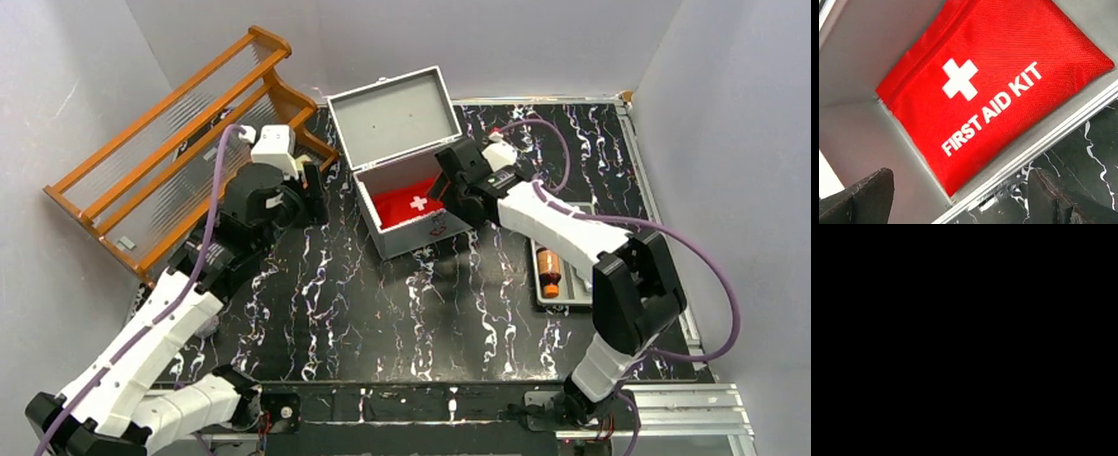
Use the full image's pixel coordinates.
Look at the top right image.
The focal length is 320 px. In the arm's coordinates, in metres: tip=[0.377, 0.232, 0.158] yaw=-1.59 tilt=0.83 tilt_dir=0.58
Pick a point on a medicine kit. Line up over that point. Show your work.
Medicine kit: pixel (988, 76)
Spot straight below the gripper: (1044, 131)
Gap right in the image ~ -0.039 m
Gap up in the image ~ 0.042 m
Image right, in the arm's axes = (cos(yaw), sin(yaw)) = (cos(-1.59), sin(-1.59)) = (-0.019, -1.000)
Image up, in the arm's axes = (-sin(yaw), cos(yaw)) = (1.000, -0.019)
Move = gap right * image right + gap up * image up = -0.039 * (-0.019, -1.000) + 0.042 * (1.000, -0.019) = (0.043, 0.038) m
New position = tip + move = (0.377, 0.232) + (0.043, 0.038) = (0.420, 0.270) m
Distance to move = sqrt(0.043**2 + 0.038**2) = 0.057 m
Lined up before the move (within 0.02 m)? 0.057 >= 0.02, so no
